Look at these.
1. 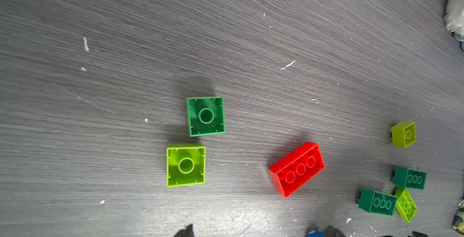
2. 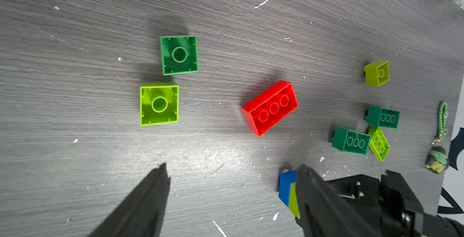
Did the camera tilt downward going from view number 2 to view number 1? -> no
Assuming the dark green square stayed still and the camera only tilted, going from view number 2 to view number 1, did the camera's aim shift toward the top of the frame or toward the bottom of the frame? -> toward the top of the frame
